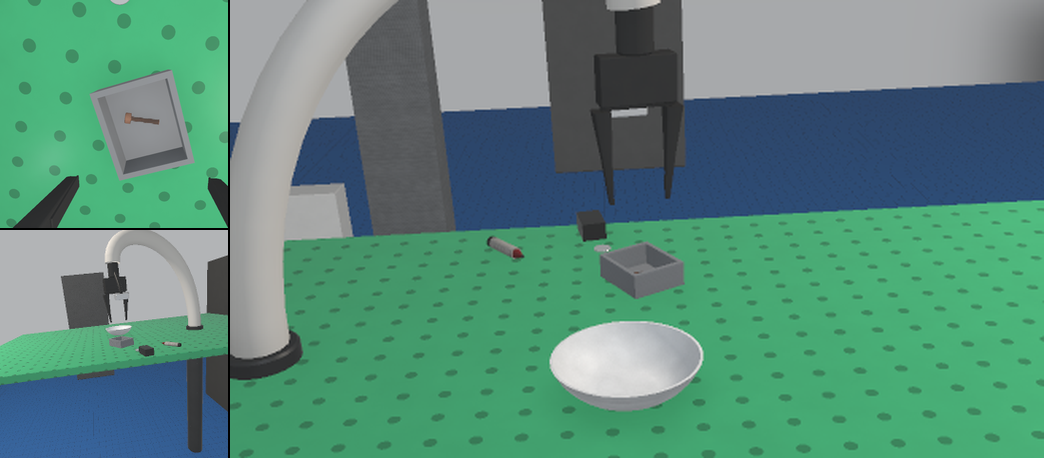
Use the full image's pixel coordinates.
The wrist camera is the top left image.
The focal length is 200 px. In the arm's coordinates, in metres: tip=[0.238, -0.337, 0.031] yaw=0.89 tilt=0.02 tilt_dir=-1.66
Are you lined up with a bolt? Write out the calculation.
Bolt: pixel (139, 119)
Going straight down, the gripper lands at: (145, 123)
Error right in the picture ~ -0.006 m
Error up in the picture ~ 0.006 m
Picture right, in the arm's axes = (cos(yaw), sin(yaw)) = (cos(0.89), sin(0.89)) = (0.629, 0.777)
Picture up, in the arm's axes = (-sin(yaw), cos(yaw)) = (-0.777, 0.629)
Move = error right * picture right + error up * picture up = -0.006 * (0.629, 0.777) + 0.006 * (-0.777, 0.629) = (-0.008, -0.001) m
Target = tip + move = (0.238, -0.337) + (-0.008, -0.001) = (0.230, -0.338) m
Length of the move = sqrt((-0.008)**2 + (-0.001)**2) = 0.008 m
Lined up (within 0.02 m)? 0.008 < 0.02, so yes
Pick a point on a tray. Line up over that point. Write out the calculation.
Tray: pixel (144, 138)
Going straight down, the gripper lands at: (145, 123)
Error right in the picture ~ -0.001 m
Error up in the picture ~ -0.018 m
Picture right, in the arm's axes = (cos(yaw), sin(yaw)) = (cos(0.89), sin(0.89)) = (0.629, 0.777)
Picture up, in the arm's axes = (-sin(yaw), cos(yaw)) = (-0.777, 0.629)
Move = error right * picture right + error up * picture up = -0.001 * (0.629, 0.777) + (-0.018) * (-0.777, 0.629) = (0.013, -0.012) m
Target = tip + move = (0.238, -0.337) + (0.013, -0.012) = (0.251, -0.349) m
Length of the move = sqrt(0.013**2 + (-0.012)**2) = 0.018 m
Lined up already (within 0.02 m)? 0.018 < 0.02, so yes
